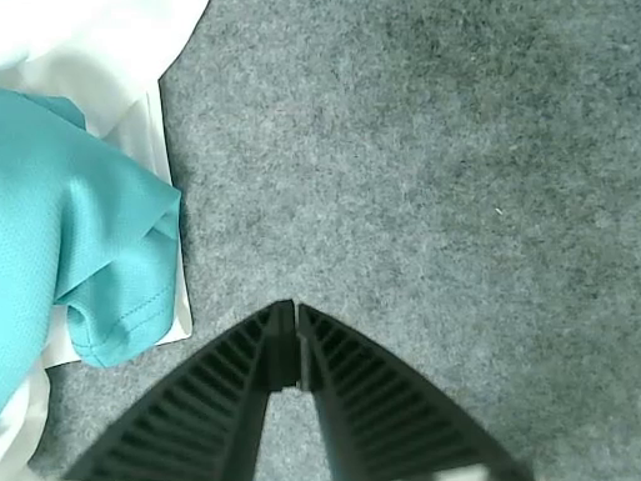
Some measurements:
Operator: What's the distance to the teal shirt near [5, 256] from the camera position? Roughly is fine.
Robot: 188 millimeters
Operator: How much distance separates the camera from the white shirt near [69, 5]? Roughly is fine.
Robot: 204 millimeters
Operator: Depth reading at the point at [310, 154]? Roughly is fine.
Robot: 240 millimeters
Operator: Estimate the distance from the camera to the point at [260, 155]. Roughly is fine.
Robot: 242 millimeters
